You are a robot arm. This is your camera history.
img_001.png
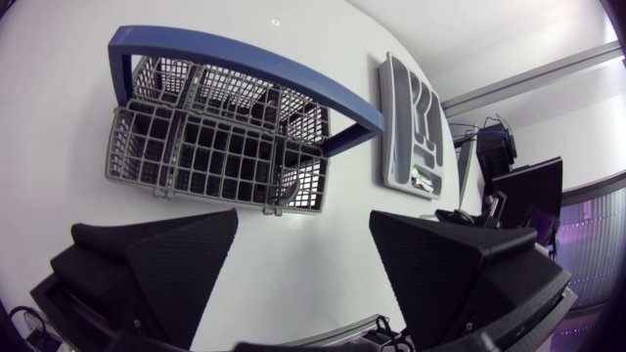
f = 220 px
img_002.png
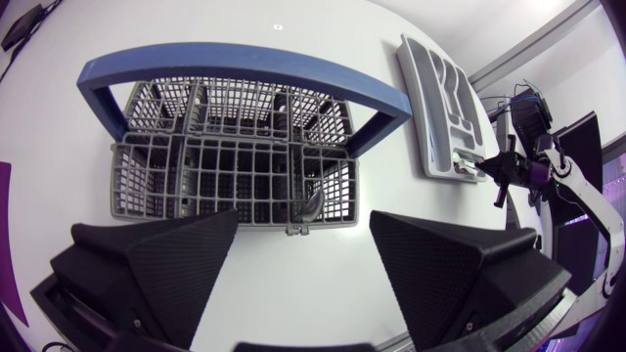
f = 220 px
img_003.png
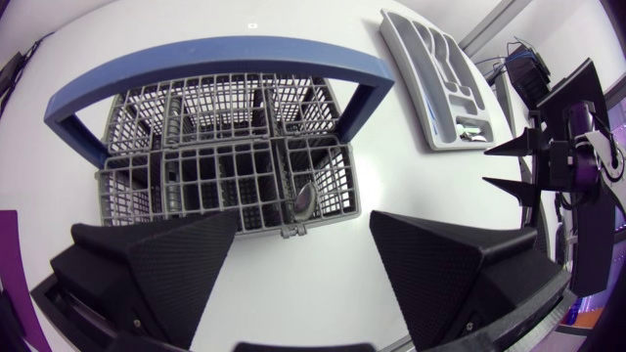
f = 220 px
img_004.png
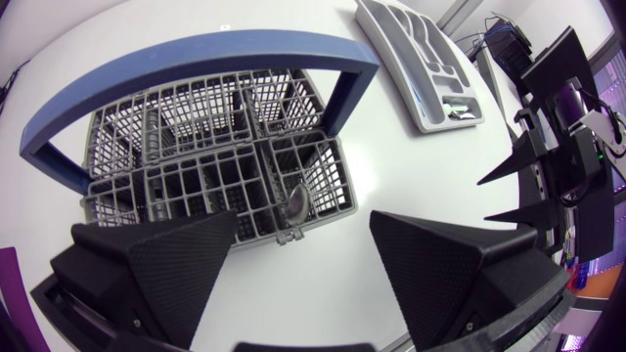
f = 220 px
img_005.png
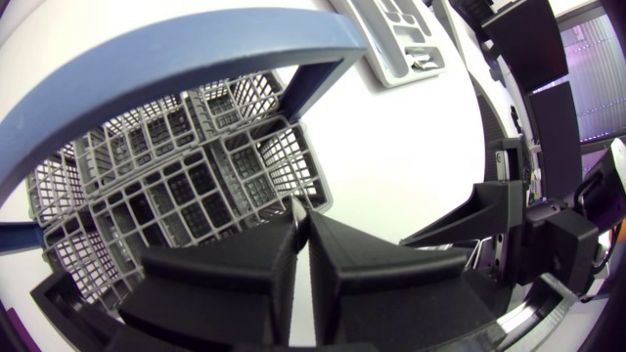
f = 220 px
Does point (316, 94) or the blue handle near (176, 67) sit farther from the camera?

Point (316, 94) is deeper.

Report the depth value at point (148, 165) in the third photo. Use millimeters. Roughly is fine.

Looks like 141mm.

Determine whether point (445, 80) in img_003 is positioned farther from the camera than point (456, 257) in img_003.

yes

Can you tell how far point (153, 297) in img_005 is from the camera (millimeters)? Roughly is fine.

Roughly 27mm.

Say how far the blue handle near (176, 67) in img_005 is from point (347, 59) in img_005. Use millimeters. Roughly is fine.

Approximately 59mm.

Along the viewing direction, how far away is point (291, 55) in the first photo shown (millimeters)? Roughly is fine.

409mm.

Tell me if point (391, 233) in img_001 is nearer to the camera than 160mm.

yes

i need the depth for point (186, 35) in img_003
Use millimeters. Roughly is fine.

Point (186, 35) in img_003 sits about 335mm away.

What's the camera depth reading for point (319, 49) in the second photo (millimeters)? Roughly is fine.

It's 408mm away.

